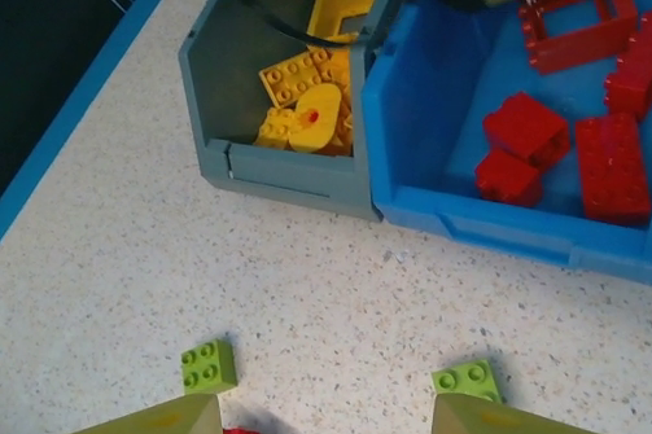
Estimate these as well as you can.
Pick one: which is closer to the gripper's fingertips, the blue bin at (447, 66) or the grey bin at (231, 44)?
[A] the grey bin
[B] the blue bin
B
Compared to the blue bin at (447, 66), does the light green square lego at (208, 367) lie to the left or the right in this wrist-camera image?
[A] left
[B] right
A
Relative to the photo, should the light green square lego at (208, 367) be pushed down or up so it arrives at the grey bin at (231, 44)?
[A] down
[B] up
B
After a forward step of 0.5 m, would the gripper's fingertips sit short of the light green square lego at (208, 367)?
[A] Yes
[B] No
B
